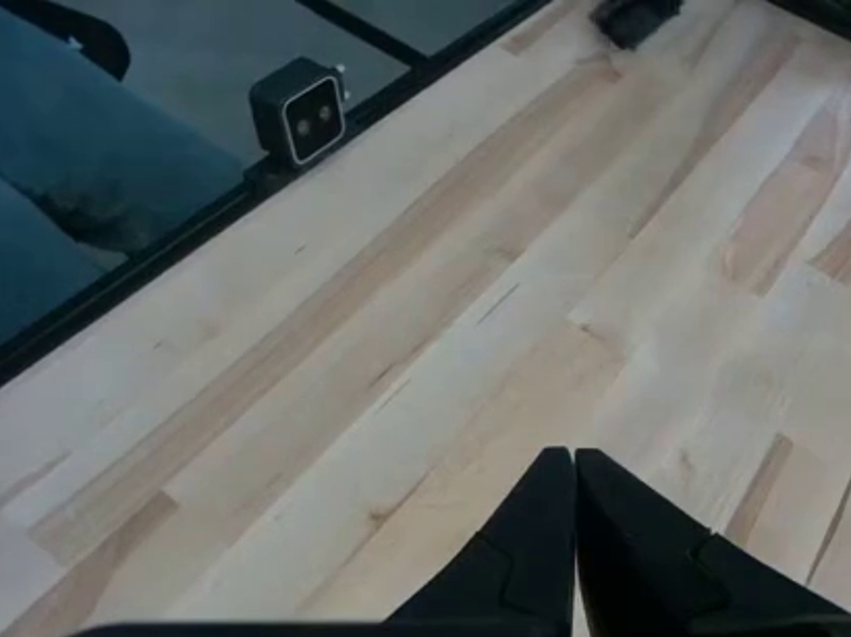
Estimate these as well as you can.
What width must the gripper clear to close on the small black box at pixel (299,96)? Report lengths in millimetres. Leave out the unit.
58
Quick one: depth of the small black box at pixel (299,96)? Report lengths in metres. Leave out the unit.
0.38
